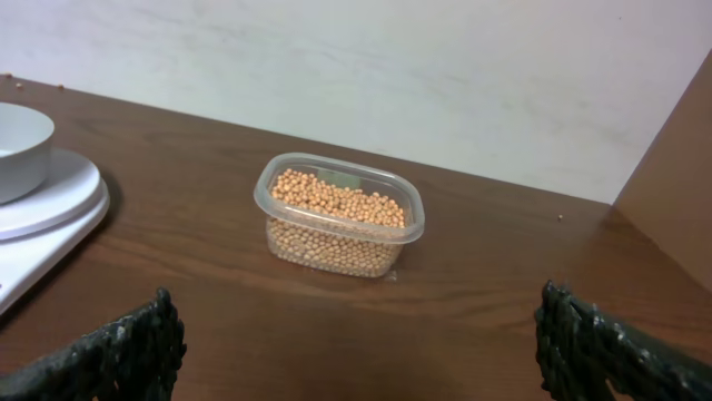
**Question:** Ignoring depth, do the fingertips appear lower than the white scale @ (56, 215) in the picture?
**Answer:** yes

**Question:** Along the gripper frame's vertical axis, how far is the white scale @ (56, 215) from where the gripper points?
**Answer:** 5.7 cm down

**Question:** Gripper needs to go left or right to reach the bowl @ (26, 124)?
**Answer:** left

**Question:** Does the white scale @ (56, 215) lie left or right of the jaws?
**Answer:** left

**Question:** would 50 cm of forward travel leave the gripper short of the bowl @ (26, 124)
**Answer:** no

